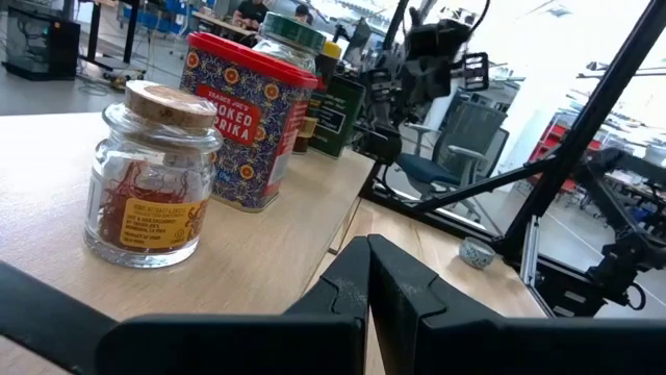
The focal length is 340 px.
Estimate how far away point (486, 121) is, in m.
3.182
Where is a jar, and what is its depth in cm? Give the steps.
Position in the image: (292, 42)
Edges: (261, 29), (319, 52)
Size in the image = √((319 − 261)² + (52 − 29)²) = 62 px
Real size ≈ 4.2 cm
Depth = focal length × real size / size in the image = 340 × 4.2 / 62 = 23.0 cm
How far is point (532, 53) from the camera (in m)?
4.445
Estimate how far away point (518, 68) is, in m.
4.538
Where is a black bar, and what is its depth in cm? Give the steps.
Position in the image: (486, 185)
Edges: (417, 210), (553, 162)
Size in the image = √((553 − 417)² + (210 − 162)²) = 144 px
Real size ≈ 29.8 cm
Depth = focal length × real size / size in the image = 340 × 29.8 / 144 = 70.4 cm
